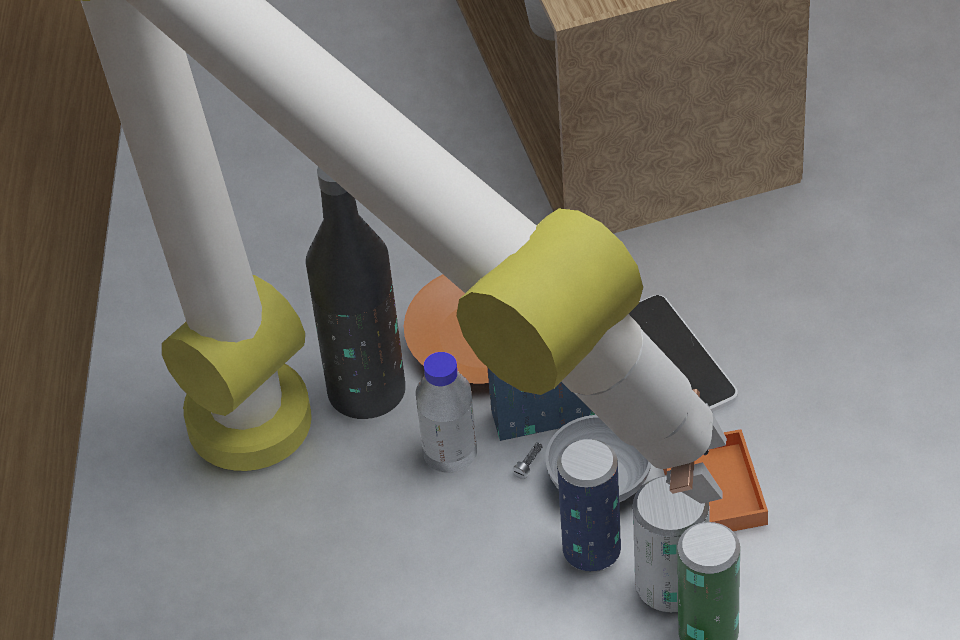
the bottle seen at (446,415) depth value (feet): 7.9
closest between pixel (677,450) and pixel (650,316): pixel (677,450)
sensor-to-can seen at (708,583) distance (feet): 7.3
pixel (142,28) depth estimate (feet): 7.0
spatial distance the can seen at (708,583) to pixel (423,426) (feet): 1.1
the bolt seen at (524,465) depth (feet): 8.1
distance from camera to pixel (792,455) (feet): 8.1
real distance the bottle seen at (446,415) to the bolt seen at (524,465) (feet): 0.3
